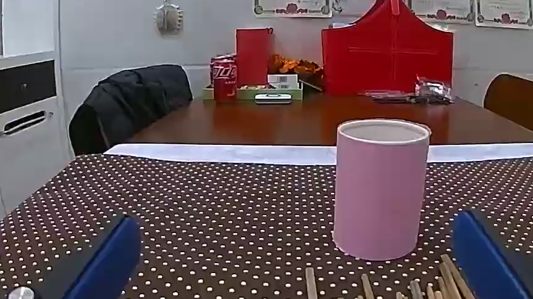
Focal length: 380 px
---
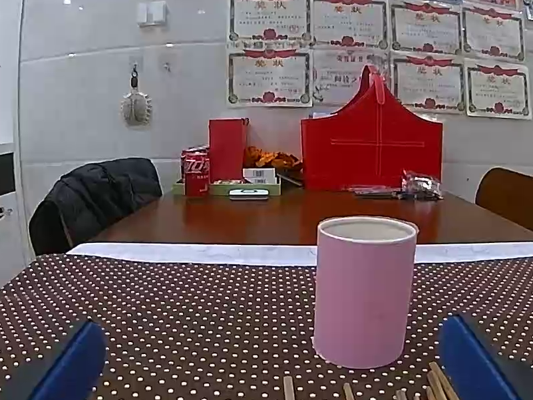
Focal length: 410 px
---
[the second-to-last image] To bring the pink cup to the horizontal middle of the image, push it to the left.
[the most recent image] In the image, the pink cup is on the right.
